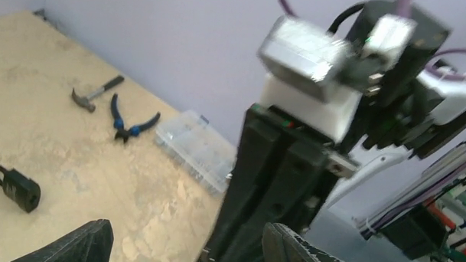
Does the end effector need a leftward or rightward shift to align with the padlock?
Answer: Left.
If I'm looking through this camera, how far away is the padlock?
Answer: 47.0 cm.
